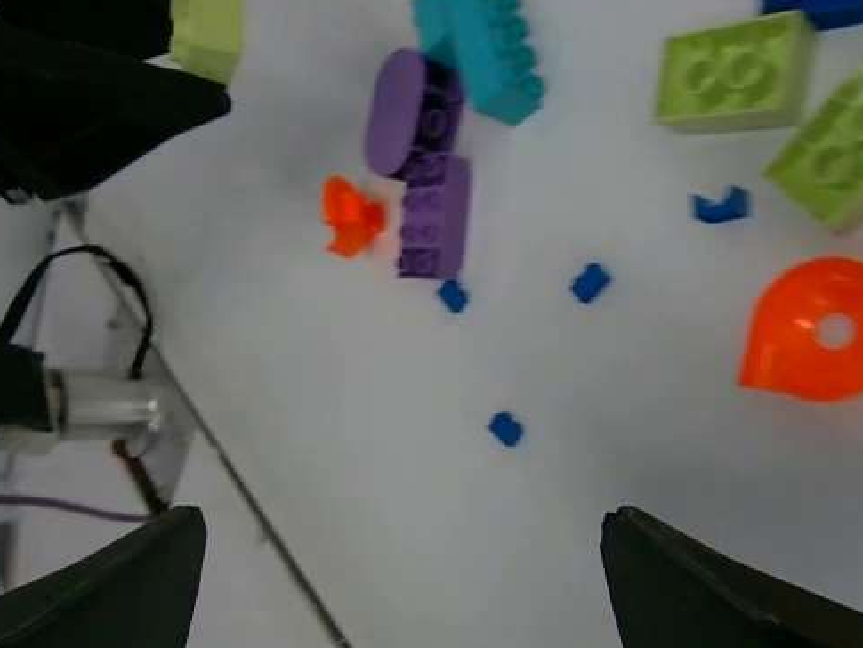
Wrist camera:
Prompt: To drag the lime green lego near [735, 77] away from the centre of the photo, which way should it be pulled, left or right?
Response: right

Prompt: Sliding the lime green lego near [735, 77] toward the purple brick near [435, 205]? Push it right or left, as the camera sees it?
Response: left

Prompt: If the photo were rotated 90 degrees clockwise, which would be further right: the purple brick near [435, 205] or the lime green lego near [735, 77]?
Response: the lime green lego

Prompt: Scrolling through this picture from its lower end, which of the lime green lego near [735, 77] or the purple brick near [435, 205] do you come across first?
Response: the purple brick

